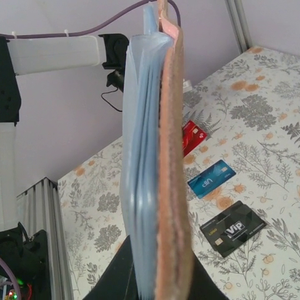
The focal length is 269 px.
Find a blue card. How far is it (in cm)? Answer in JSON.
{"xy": [211, 178], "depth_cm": 52.6}
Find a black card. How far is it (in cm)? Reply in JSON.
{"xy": [232, 228], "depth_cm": 43.5}
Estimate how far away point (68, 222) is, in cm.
63.1
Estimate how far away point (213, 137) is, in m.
0.60
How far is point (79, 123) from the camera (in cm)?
76.5
